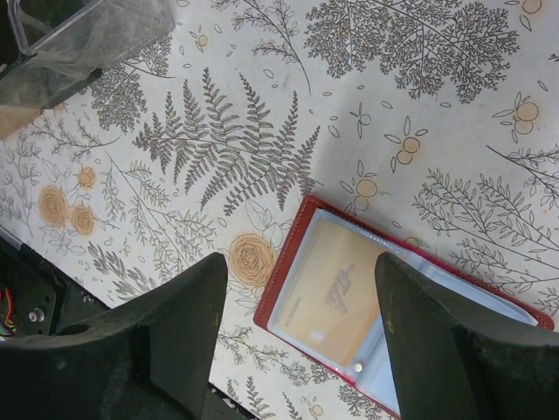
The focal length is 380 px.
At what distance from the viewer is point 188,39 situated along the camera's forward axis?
27.6 cm

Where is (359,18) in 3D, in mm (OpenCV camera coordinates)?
(48, -113, 222)

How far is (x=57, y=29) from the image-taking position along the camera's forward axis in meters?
0.239

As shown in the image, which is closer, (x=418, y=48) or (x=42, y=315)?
(x=418, y=48)

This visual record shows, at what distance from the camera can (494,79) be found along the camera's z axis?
194 millimetres

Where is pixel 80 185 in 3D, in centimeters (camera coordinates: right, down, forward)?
(-17.5, -2.2, 34.4)

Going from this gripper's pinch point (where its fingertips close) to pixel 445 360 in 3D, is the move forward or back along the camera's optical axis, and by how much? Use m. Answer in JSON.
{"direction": "back", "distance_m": 0.075}

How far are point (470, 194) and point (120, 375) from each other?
7.79 inches

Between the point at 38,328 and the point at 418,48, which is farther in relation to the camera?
the point at 38,328

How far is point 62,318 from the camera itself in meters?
0.377

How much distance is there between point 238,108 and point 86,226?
185mm

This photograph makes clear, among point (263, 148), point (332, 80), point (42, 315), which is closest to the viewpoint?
point (332, 80)

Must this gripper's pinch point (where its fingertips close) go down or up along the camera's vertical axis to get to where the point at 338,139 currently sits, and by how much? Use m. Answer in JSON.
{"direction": "up", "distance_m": 0.064}

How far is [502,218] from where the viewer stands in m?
0.200

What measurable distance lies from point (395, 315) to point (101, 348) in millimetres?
85

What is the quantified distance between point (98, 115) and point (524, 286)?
0.335m

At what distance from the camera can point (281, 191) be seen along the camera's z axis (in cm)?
25.8

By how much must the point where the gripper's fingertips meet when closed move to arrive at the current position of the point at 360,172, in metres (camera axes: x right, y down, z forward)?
(0.042, -0.043, 0.083)

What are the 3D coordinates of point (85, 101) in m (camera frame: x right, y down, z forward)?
(-0.164, -0.092, 0.329)

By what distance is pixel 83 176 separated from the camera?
0.341 meters

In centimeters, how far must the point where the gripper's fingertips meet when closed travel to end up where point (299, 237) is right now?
9.9

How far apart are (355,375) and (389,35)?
8.30 inches

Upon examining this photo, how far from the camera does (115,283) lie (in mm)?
340

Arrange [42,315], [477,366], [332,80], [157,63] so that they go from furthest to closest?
1. [42,315]
2. [157,63]
3. [332,80]
4. [477,366]

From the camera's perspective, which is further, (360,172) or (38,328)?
(38,328)

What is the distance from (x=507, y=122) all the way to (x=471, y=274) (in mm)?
86

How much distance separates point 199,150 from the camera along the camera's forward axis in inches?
11.15
